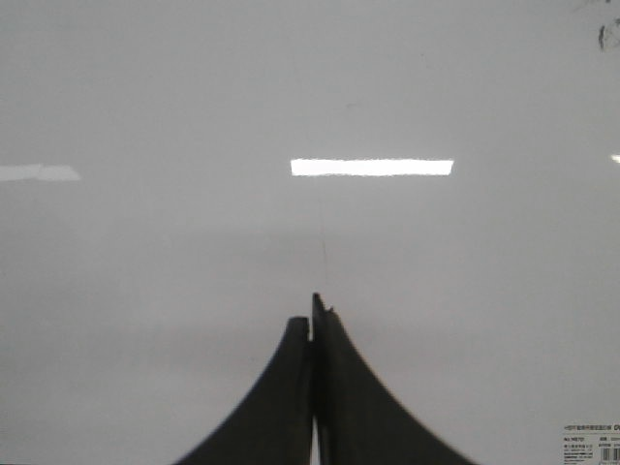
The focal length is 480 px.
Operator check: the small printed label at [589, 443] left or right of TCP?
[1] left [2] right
[2]
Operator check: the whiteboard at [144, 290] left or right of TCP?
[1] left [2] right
[1]
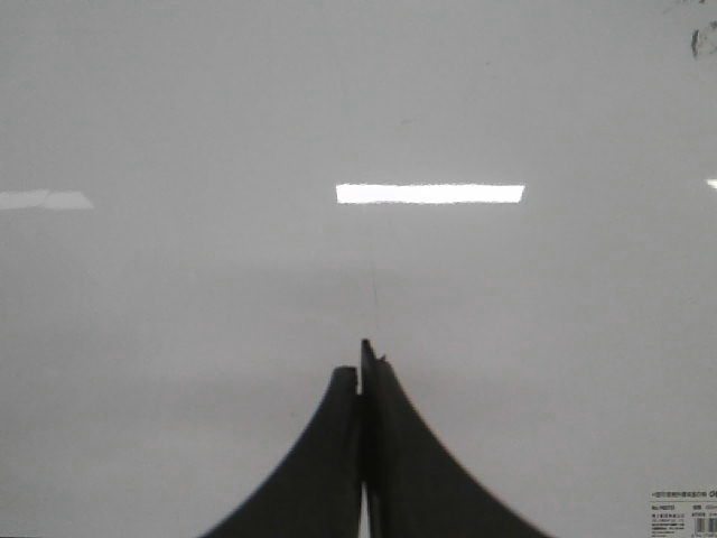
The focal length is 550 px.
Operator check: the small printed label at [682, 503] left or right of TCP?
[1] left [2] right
[2]
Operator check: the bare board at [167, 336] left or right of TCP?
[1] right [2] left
[2]
